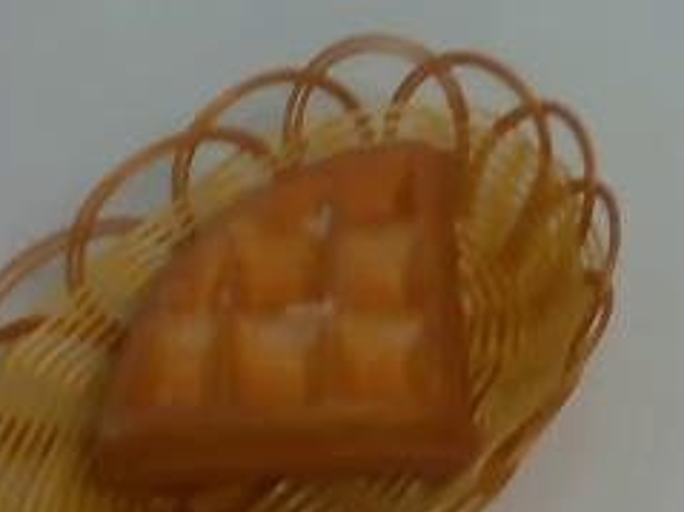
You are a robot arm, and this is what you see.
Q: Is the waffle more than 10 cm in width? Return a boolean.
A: False
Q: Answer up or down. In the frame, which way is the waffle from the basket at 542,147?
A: Down
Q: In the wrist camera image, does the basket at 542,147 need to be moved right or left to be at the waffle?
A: Left
